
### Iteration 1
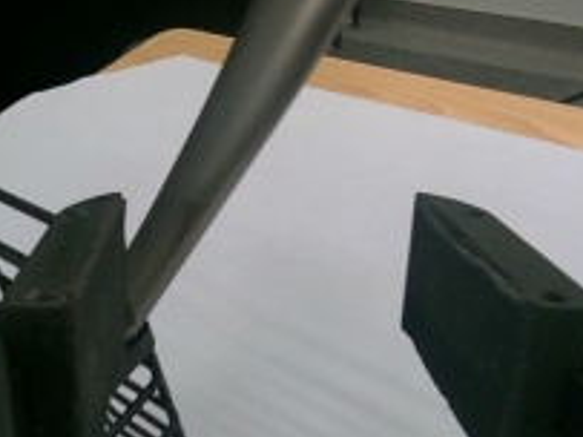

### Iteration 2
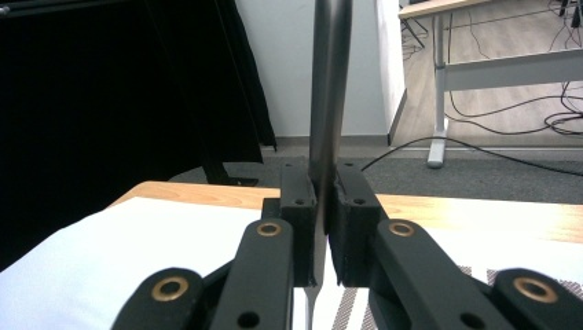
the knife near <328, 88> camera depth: 7.7 cm
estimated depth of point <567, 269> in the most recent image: 24.3 cm
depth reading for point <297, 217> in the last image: 7.8 cm
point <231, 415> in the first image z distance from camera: 26.2 cm
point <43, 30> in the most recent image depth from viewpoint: 107.8 cm
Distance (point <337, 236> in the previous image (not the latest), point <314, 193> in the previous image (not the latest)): 3.9 cm
